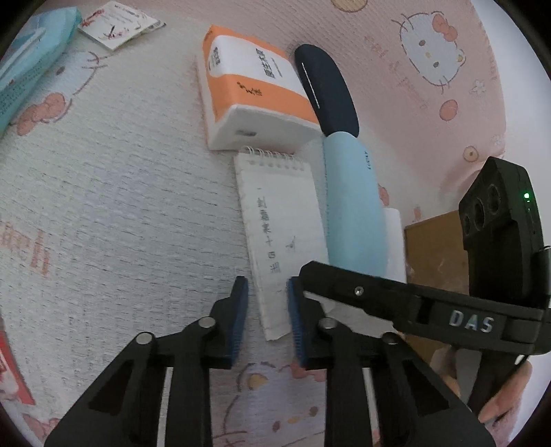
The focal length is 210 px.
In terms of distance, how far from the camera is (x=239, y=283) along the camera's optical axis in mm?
112

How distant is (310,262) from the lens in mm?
123

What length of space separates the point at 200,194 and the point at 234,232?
0.033 meters

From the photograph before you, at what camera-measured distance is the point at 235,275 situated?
13.0cm

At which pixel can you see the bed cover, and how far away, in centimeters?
[114, 213], 9.5 centimeters

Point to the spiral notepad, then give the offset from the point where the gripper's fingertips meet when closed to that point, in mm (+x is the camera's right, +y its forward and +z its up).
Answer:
(282, 234), offset (8, 17, 31)

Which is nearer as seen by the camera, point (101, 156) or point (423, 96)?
point (101, 156)

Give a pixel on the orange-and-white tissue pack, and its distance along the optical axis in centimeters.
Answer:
[251,93], 10.9 centimeters

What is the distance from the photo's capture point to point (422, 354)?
214 millimetres

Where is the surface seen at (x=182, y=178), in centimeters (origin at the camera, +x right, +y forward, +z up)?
(-5.6, 12.4, 3.2)

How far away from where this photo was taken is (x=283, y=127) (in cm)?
13.4

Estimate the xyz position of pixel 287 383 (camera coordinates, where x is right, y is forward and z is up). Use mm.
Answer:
(12, 129, -117)

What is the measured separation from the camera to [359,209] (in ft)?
0.603

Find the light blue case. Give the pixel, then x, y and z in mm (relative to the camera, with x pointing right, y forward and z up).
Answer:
(351,210), at (73, 182, 17)

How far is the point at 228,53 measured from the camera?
107 mm

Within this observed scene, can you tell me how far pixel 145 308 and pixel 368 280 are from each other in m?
0.117

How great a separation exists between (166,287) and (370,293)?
10.6 centimetres

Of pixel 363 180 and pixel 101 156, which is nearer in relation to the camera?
pixel 101 156

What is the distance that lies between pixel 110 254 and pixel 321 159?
8.16 inches

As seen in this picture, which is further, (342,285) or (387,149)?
(387,149)

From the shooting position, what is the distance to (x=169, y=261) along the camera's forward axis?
10.9cm

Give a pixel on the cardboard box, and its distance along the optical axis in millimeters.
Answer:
[434, 241], 255 millimeters
